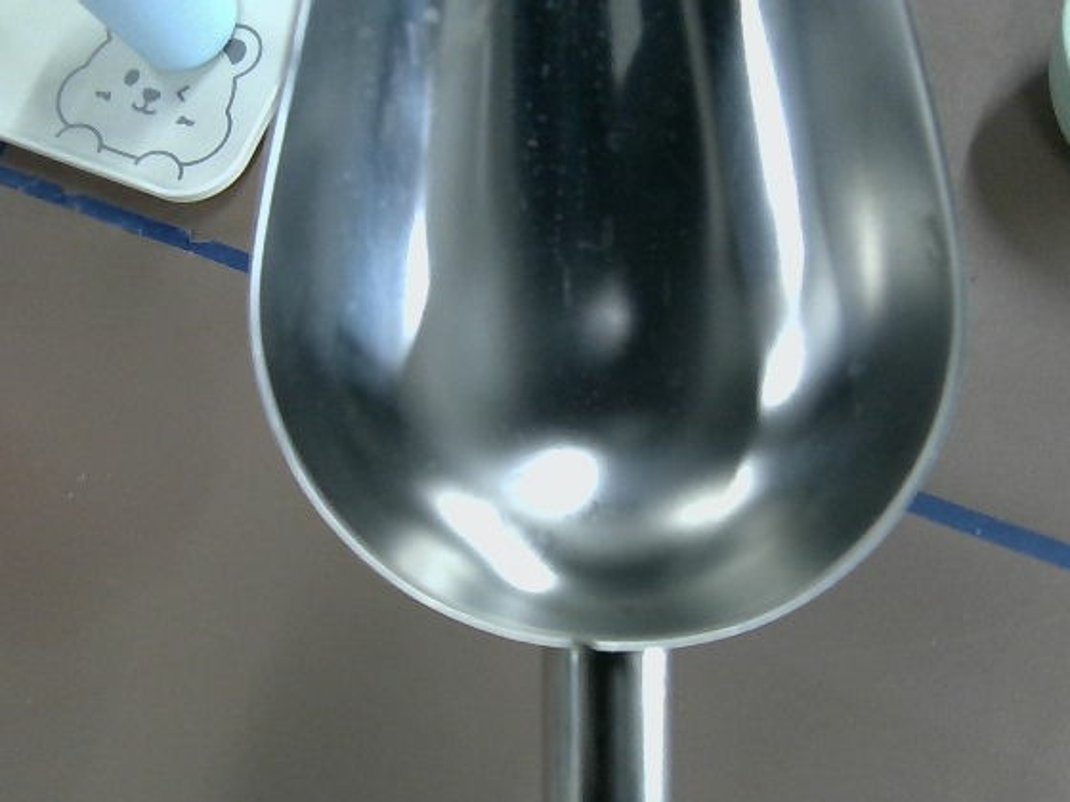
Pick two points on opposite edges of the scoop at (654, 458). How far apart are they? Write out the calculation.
Physical size ≈ 9.4 cm
Edges: (289, 458), (929, 458)
Size in the image = 929 - 289 = 640 px
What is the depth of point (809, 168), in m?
0.144
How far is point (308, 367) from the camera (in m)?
0.139
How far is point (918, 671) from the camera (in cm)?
34.5
